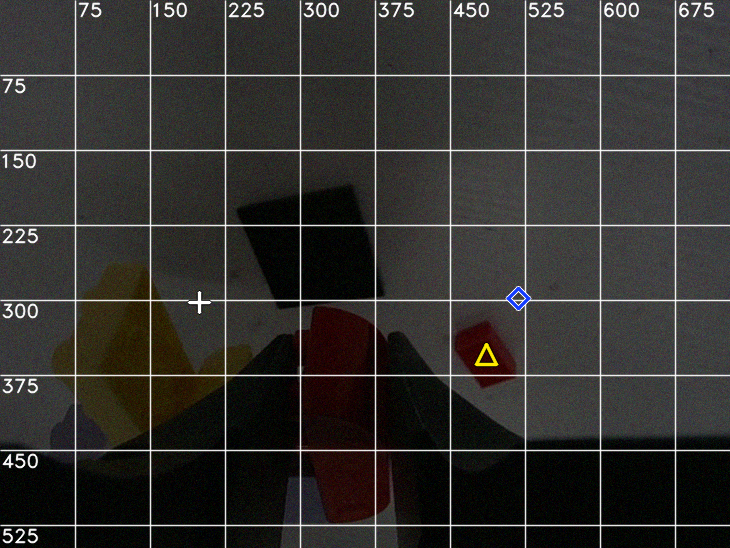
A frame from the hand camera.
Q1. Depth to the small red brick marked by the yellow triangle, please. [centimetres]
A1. 22.0

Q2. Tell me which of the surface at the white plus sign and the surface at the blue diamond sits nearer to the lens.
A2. surface at the blue diamond

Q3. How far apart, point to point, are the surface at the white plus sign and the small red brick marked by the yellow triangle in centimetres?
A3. 12.7

